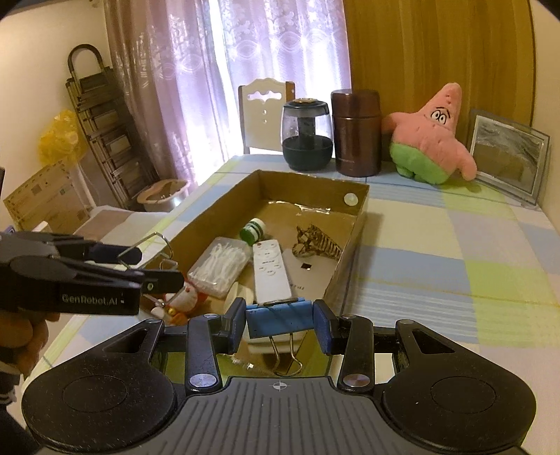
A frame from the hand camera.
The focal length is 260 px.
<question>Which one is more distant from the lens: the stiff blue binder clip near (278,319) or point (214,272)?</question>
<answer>point (214,272)</answer>
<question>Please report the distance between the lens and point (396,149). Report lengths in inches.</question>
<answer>20.0</answer>
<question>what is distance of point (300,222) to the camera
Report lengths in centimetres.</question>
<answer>44.5</answer>
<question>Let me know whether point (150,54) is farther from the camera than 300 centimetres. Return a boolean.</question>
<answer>false</answer>
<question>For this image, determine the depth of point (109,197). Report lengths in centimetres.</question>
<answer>169.7</answer>
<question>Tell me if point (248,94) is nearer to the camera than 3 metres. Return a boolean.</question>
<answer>true</answer>
